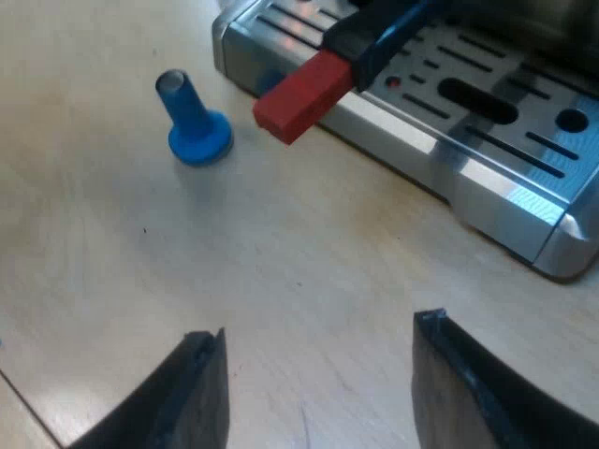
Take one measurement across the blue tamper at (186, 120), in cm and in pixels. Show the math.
True span ~ 7.1 cm
Edges: (155, 86), (219, 157)
Apparent span = sqrt((219 - 155)**2 + (157 - 86)**2) = 96 px
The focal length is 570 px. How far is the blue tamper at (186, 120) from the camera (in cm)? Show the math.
Depth = focal length * true span / apparent span = 570 * 7.1 / 96 = 42.2 cm
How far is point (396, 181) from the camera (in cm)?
41.6
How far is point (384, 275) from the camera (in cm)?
38.3
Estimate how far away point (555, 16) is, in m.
0.377
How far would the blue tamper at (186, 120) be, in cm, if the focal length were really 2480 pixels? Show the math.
Depth = focal length * true span / apparent span = 2480 * 7.1 / 96 = 183.4 cm
